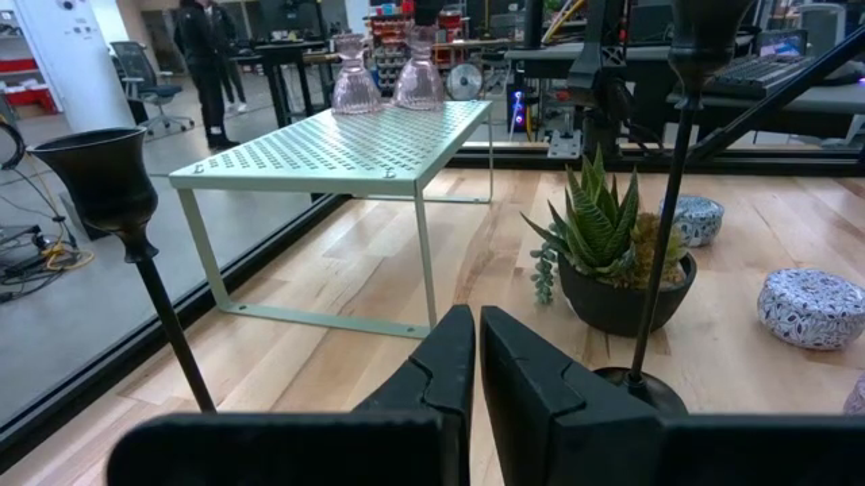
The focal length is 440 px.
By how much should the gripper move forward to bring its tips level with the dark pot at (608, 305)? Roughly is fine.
20 centimetres.

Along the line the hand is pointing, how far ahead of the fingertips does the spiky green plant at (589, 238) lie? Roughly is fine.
22 centimetres.

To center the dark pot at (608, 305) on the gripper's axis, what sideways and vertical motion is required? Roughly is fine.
12 centimetres to the right, then 10 centimetres down.

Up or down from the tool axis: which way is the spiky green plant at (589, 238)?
Down.

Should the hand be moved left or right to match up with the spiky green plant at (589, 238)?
Right.

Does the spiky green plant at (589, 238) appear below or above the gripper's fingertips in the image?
Above.

